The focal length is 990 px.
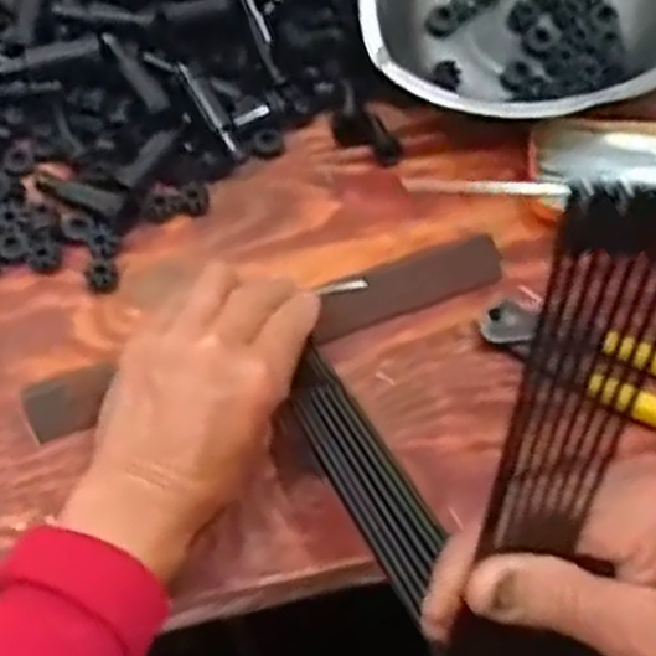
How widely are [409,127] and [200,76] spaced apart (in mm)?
132

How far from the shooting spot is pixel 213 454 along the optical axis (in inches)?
16.71

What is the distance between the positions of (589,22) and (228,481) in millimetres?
408

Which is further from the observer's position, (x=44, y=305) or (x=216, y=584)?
(x=44, y=305)

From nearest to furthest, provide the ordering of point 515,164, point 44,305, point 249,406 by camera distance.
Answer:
point 249,406, point 44,305, point 515,164

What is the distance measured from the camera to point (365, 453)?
0.450m

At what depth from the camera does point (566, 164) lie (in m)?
0.605

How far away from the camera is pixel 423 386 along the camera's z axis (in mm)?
522

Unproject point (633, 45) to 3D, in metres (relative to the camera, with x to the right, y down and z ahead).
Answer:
(0.195, -0.182, 0.657)

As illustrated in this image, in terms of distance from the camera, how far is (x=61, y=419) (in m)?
0.489

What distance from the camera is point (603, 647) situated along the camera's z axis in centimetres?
32.1

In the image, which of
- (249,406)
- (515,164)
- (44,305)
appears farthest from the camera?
(515,164)

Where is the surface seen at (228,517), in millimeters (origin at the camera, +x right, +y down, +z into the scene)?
(-48, 91, 470)

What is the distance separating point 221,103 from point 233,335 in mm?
220

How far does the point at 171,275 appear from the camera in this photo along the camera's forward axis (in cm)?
55.6

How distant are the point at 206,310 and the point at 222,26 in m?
0.253

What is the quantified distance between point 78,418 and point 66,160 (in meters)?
0.181

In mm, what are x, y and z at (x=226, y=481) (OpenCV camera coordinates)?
(-46, 69, 440)

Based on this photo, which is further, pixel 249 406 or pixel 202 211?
pixel 202 211

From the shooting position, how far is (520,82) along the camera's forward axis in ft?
2.102

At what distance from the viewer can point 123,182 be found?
570 mm

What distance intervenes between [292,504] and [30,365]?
0.161 meters

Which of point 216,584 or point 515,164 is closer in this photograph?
point 216,584
